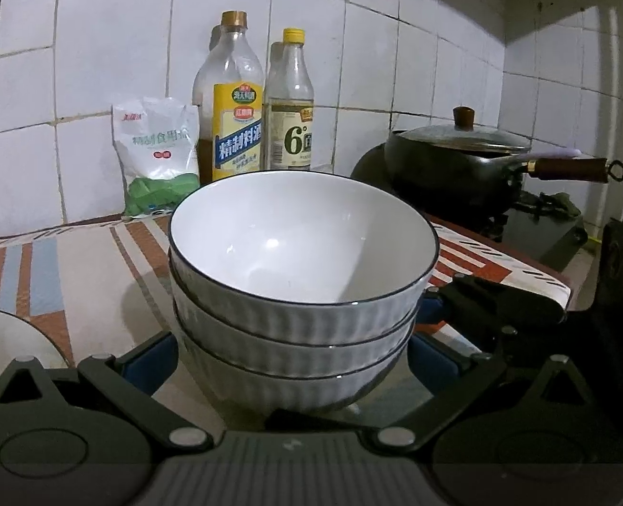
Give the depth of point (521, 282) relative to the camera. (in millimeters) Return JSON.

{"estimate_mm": 332}

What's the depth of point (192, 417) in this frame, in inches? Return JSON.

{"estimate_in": 6.4}

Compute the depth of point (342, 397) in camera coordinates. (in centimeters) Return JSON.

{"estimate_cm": 13.1}

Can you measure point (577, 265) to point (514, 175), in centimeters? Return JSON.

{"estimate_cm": 48.5}

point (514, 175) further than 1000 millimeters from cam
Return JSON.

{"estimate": false}

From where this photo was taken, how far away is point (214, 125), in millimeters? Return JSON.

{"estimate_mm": 407}

